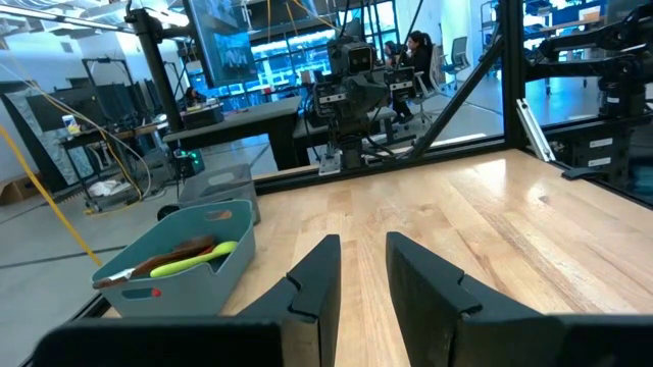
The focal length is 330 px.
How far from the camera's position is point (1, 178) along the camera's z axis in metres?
4.914

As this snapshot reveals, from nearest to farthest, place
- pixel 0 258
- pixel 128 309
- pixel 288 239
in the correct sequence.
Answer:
pixel 128 309
pixel 288 239
pixel 0 258

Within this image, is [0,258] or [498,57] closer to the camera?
[498,57]

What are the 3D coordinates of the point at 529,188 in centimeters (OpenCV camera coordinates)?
(32.2, 0.2, 52.9)

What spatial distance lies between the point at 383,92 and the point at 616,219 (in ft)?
1.143

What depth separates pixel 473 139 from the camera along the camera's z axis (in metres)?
0.787

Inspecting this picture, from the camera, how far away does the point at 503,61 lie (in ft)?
2.196

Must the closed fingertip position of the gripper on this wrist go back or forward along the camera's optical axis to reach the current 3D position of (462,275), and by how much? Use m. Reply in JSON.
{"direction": "back", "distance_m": 0.036}

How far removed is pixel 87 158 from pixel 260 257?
17.486 feet

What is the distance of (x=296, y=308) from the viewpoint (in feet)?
0.197

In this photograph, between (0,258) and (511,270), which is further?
(0,258)

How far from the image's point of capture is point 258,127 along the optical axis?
109.9cm

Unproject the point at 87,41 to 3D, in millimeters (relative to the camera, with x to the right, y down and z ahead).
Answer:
(-3562, -2144, 4808)

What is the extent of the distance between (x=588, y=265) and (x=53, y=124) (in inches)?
206.55

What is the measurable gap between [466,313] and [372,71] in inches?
22.39

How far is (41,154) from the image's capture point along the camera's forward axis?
4.850 metres

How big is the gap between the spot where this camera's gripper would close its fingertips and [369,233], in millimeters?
398

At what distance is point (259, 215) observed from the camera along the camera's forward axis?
0.637 m

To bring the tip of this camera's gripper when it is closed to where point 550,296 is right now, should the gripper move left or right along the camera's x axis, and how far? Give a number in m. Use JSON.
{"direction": "right", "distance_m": 0.200}

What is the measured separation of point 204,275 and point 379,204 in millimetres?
334

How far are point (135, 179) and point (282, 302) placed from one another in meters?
5.261

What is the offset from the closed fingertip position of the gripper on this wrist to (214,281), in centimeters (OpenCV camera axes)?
(-14.0, 8.9, 26.5)

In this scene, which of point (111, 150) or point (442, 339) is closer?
point (442, 339)

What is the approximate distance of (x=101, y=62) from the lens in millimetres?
4664

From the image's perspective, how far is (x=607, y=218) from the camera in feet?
1.334

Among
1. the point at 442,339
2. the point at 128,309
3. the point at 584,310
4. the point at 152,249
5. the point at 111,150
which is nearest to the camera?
the point at 442,339

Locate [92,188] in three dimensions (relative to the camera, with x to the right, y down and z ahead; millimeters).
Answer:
(-3250, 18, 4489)
